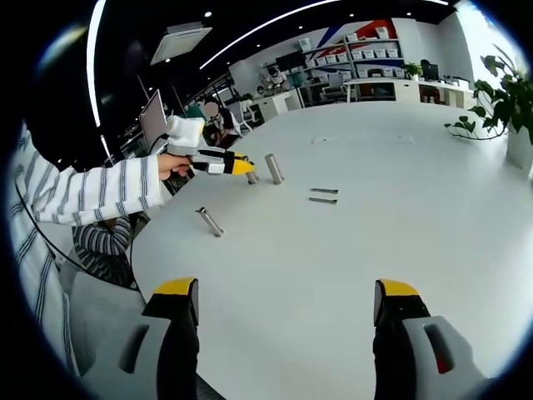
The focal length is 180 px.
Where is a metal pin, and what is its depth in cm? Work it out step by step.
Position in the image: (278, 178)
Endpoints: (267, 155), (280, 183)
Span in pixels = √((280 - 267)² + (183 - 155)²) = 31 px
True span ≈ 6.7 cm
Distance = focal length · true span / span in pixels = 180 · 6.7 / 31 = 38.9 cm
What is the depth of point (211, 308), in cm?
19.9
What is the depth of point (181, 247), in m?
0.330
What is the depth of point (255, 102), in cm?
328.7
